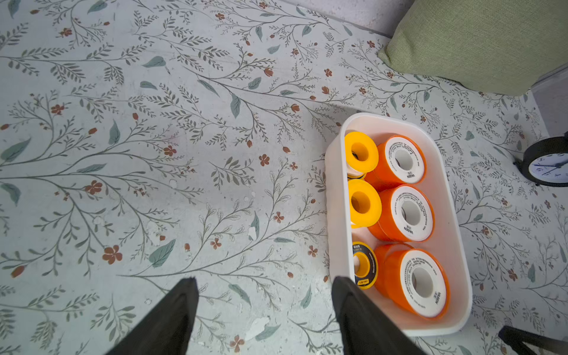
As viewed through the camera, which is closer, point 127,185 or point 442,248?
point 127,185

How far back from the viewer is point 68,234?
0.689 feet

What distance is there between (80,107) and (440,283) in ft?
1.601

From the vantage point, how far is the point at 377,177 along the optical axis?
29.7 centimetres

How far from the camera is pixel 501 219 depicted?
14.15 inches

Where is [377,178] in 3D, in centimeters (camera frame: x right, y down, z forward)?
(16.0, 0.4, 29.6)

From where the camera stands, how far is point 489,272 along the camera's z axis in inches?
12.65

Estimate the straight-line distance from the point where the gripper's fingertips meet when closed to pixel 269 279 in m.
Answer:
0.164

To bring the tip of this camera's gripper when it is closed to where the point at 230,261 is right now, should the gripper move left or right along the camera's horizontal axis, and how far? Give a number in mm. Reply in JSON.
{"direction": "left", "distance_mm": 48}

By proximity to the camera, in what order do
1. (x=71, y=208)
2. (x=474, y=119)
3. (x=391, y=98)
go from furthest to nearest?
(x=474, y=119)
(x=391, y=98)
(x=71, y=208)

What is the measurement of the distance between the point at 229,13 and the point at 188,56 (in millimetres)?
117

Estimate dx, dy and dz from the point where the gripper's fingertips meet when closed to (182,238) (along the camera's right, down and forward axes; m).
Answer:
(-0.103, 0.019, 0.139)

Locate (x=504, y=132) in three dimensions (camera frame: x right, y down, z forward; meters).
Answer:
(0.514, -0.088, 0.435)

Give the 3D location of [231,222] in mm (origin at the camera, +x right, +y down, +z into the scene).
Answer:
(-50, 55, 252)

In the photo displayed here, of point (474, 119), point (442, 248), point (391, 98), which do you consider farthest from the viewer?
point (474, 119)

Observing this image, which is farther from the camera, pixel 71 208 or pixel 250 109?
pixel 250 109

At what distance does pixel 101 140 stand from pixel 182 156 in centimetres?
9.4

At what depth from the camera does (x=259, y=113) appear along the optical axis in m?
0.306

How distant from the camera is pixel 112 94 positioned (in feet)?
0.859

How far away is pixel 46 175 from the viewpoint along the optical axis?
22.0cm

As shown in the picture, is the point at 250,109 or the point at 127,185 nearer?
the point at 127,185

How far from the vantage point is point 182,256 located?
0.229 meters

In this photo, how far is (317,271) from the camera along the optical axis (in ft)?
0.859

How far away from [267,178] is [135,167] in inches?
6.50

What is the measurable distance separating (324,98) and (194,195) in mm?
257

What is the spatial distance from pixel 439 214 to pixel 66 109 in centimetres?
50.0

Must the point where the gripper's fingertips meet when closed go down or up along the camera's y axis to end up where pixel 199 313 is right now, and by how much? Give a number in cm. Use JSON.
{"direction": "down", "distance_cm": 9.0}
